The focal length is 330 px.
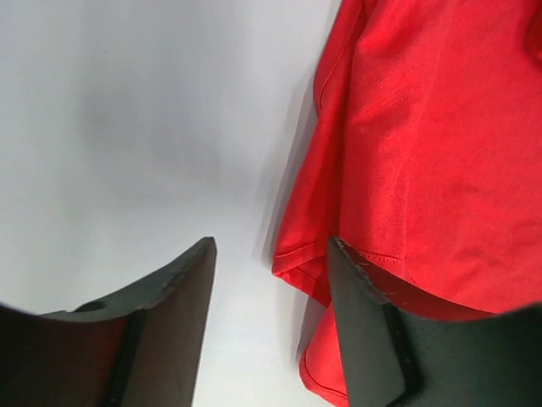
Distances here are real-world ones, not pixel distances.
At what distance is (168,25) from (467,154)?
18.1cm

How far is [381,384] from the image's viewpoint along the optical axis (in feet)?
0.26

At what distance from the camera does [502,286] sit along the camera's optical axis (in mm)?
234

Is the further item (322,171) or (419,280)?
(419,280)

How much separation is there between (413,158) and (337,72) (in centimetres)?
6.8

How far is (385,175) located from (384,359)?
0.10 meters

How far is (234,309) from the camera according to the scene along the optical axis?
196 millimetres

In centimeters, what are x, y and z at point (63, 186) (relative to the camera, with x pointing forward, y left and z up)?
(15.9, 10.2, 1.0)

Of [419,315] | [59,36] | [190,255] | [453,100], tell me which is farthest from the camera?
[453,100]

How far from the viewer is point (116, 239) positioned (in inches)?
6.70

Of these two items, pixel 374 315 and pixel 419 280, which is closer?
pixel 374 315

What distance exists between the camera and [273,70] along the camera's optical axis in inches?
6.55

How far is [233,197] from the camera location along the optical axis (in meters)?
0.18

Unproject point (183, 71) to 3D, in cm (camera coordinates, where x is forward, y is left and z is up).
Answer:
(15.7, 4.3, 6.4)

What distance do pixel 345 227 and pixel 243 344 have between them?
10.0 centimetres

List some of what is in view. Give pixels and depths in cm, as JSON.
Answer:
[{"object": "red hem", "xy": [388, 257], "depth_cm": 15.8}]

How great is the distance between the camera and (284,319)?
205mm

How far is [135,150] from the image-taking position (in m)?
0.16
